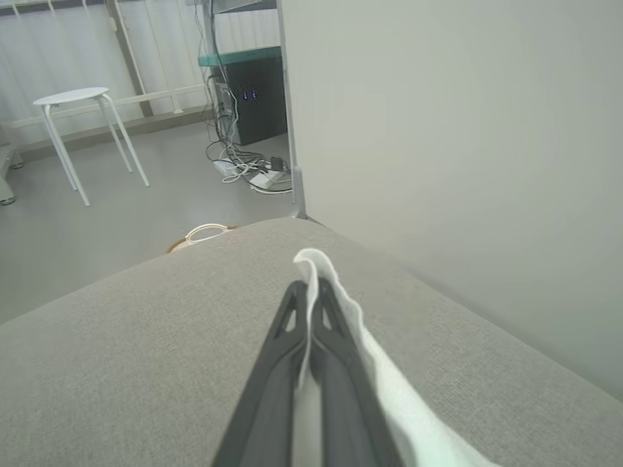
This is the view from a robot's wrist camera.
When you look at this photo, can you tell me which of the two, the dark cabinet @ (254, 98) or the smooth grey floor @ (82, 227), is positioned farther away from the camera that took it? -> dark cabinet
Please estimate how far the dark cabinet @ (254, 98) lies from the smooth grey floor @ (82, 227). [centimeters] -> 125.8
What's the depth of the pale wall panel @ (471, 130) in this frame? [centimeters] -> 55.9
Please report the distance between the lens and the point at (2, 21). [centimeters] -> 210.0
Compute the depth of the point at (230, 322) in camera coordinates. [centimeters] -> 31.1
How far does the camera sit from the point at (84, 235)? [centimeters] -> 139.8
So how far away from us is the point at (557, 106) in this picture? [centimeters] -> 44.7
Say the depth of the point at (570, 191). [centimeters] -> 46.5
